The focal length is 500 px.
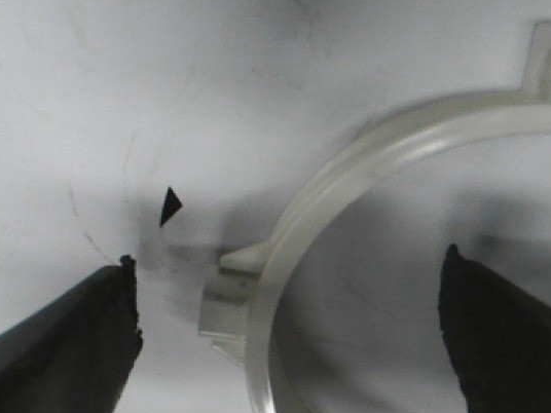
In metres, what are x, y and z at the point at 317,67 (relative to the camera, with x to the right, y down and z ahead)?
(0.010, -0.034, 0.120)

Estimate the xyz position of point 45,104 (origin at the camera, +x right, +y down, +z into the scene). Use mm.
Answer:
(-57, -26, 126)

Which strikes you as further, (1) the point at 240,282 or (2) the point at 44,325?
(1) the point at 240,282

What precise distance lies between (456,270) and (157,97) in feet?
0.27

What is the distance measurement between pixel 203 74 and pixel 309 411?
0.10 metres

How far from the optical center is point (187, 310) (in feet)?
0.47

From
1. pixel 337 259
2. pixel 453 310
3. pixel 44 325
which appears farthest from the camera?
pixel 337 259

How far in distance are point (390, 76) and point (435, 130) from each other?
0.71 inches

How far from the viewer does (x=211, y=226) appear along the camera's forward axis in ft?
0.44

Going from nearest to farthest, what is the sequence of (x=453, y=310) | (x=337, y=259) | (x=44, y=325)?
(x=44, y=325) < (x=453, y=310) < (x=337, y=259)

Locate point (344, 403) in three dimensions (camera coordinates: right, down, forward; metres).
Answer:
(0.020, 0.056, 0.149)

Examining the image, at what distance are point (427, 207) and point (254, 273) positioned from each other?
4.7 centimetres

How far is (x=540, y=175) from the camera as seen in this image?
125mm

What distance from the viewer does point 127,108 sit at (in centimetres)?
12.6

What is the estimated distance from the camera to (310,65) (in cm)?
12.0

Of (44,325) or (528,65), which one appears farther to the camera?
(528,65)

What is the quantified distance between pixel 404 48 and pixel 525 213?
52mm

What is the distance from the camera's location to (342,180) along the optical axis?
0.12 meters

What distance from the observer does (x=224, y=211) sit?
0.13 metres

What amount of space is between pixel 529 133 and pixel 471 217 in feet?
0.09

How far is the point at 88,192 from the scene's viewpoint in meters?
0.13

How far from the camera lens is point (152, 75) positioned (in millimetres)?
123

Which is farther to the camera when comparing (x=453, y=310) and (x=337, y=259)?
(x=337, y=259)
